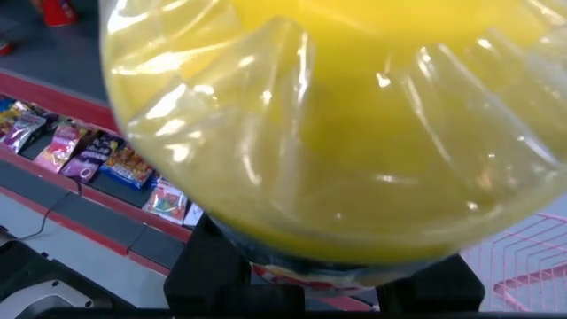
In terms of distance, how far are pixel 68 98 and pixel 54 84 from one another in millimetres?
43

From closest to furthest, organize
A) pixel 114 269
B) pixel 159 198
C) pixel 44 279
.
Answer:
pixel 44 279 < pixel 159 198 < pixel 114 269

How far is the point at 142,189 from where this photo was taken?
820 millimetres

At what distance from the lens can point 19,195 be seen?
1315mm

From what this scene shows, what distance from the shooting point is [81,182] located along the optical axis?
846 millimetres

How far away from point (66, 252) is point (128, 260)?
0.285m

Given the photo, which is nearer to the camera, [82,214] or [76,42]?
[76,42]

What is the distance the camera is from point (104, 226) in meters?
1.199

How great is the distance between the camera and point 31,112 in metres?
1.029

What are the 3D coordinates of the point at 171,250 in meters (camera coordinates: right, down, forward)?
(-0.423, 0.349, 1.125)

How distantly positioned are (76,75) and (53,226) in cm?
111.8

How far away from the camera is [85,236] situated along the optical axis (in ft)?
4.074

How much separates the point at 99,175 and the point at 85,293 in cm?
56.2

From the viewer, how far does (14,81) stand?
490 millimetres

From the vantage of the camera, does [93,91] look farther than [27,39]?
No

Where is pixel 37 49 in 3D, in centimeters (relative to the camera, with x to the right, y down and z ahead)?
(-46.1, -21.0, 55.1)

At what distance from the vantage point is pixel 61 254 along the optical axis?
1.217 meters
